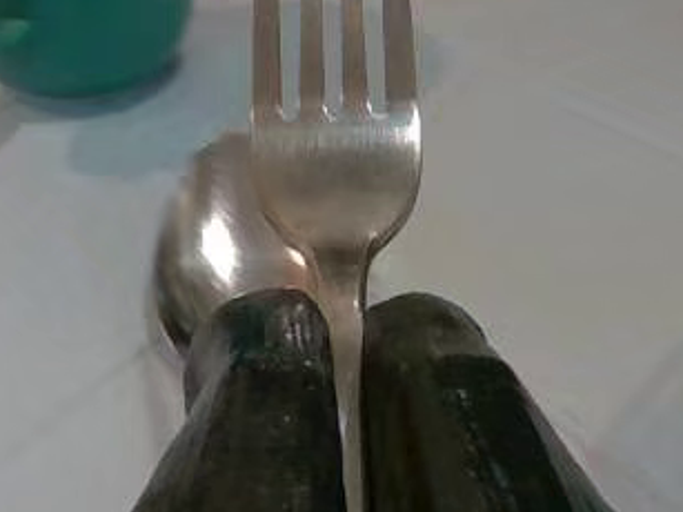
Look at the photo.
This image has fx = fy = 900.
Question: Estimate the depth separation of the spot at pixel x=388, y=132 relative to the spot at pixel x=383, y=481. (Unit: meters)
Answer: ~0.046 meters

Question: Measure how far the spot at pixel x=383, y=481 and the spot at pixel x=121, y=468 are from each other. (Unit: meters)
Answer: ~0.107 meters

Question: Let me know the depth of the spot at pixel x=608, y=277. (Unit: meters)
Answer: ~0.212 meters

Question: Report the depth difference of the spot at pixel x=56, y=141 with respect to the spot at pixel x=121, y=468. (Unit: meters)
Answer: ~0.084 meters

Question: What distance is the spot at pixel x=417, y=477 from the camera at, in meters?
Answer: ~0.068 meters

